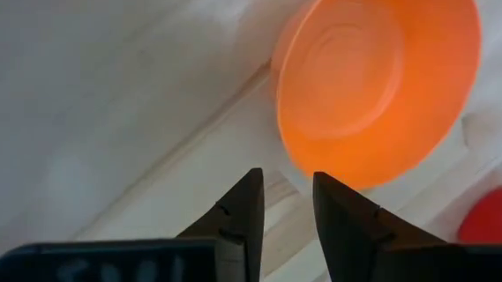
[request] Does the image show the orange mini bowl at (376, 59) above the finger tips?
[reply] yes
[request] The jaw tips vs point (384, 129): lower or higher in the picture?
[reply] lower
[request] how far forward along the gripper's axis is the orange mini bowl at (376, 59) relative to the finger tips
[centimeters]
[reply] 9.2 centimeters
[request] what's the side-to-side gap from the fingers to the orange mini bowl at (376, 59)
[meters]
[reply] right 0.060 meters
